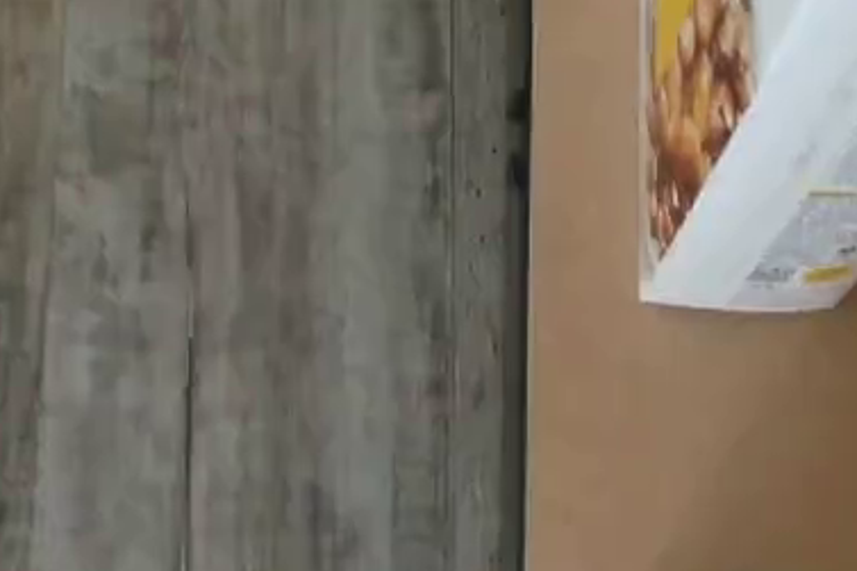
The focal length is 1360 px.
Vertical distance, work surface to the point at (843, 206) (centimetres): 8.2
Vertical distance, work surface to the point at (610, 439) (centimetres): 0.0
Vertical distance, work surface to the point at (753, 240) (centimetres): 5.9
